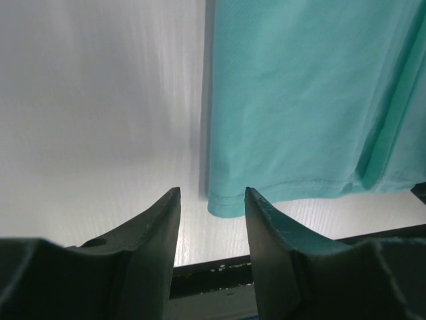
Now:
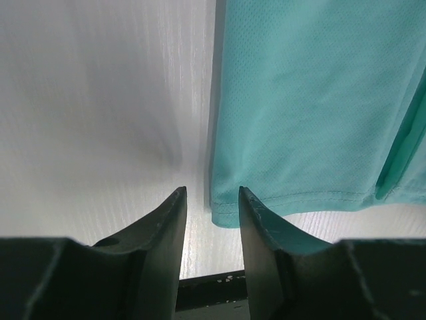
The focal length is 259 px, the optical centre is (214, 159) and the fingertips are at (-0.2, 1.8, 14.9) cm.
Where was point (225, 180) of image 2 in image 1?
[222, 173]
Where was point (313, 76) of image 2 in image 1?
[294, 74]
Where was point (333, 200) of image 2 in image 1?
[315, 188]
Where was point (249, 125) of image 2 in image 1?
[240, 120]
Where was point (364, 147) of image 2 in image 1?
[341, 139]
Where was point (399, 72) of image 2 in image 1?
[369, 70]
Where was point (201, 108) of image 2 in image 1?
[193, 103]
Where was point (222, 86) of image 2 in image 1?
[213, 83]
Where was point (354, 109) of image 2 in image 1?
[331, 104]
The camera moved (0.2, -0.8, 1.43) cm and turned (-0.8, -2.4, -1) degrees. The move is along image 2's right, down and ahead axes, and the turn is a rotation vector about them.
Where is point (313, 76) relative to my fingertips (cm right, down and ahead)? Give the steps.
Same point in image 1: (294, 74)
Lens distortion: small
Corrected for the turn = (294, 74) rotated by (0.8, 2.4, 1) degrees = (308, 70)
Parallax in y = 70 - 76 = -6 px, too small to triangulate
Estimated depth ≈ 14.2 cm
Right of the camera = (x - centre x) × depth / focal length = (313 - 214) × 14.2 / 259 = 5.4 cm
Down from the camera = (y - centre y) × depth / focal length = (76 - 159) × 14.2 / 259 = -4.6 cm
Offset = (right, down, depth) - fingertips = (5.4, -4.6, 14.2) - (-0.2, 1.8, 14.9) = (5.6, -6.4, -0.7) cm
Between the fingers? no
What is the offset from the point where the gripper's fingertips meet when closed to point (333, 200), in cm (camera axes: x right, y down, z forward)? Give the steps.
Same point in image 1: (315, 188)
Lens distortion: small
Corrected for the turn = (315, 188) rotated by (0.8, 2.4, 1) degrees = (327, 187)
Parallax in y = 187 - 200 = -13 px
Pixels from centre = 187 - 159 = 28 px
Depth = (focal length × move down - pixels from centre × move ahead) / parallax = (259 × (-0.8) - 28 × 1.43) / (-13) = (-207.2 - 40.04) / (-13) = -247.24 / (-13) = 19.0 cm
Right of the camera = (x - centre x) × depth / focal length = (333 - 214) × 19.0 / 259 = 8.7 cm
Down from the camera = (y - centre y) × depth / focal length = (200 - 159) × 19.0 / 259 = 3.0 cm
Offset = (right, down, depth) - fingertips = (8.7, 3.0, 19.0) - (-0.2, 1.8, 14.9) = (8.9, 1.2, 4.1) cm
Between the fingers? no
